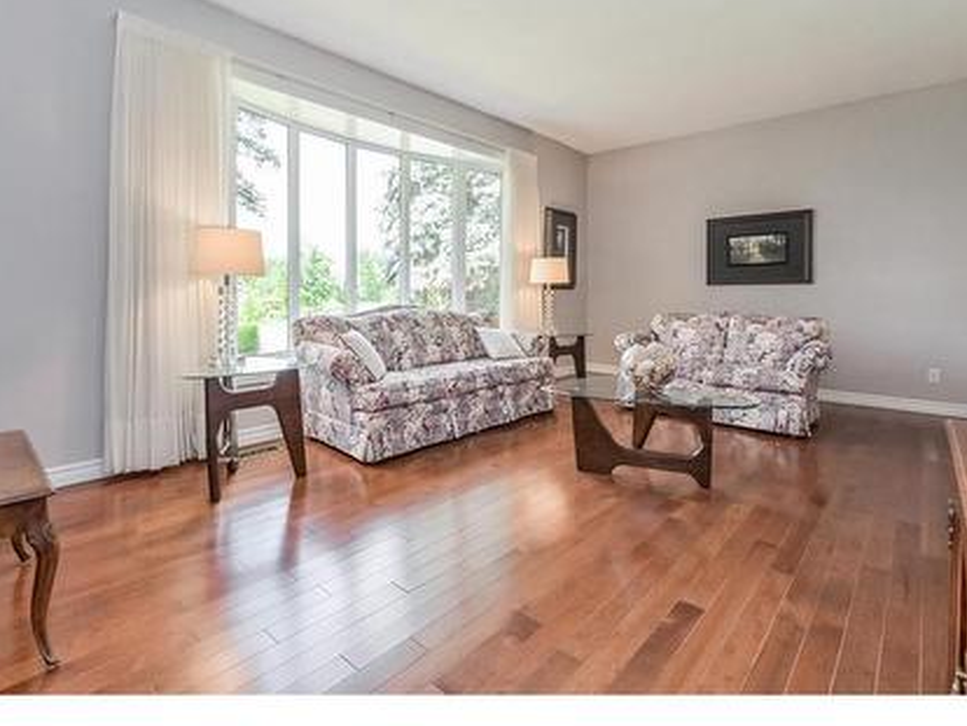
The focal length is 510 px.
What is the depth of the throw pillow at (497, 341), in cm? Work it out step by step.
Opposite edges: (477, 328), (524, 356)
Actual size ≈ 44.7 cm
Apparent size = sqrt((524 - 477)^2 + (356 - 328)^2) = 55 px
Depth = focal length * actual size / apparent size = 510 * 44.7 / 55 = 414.5 cm
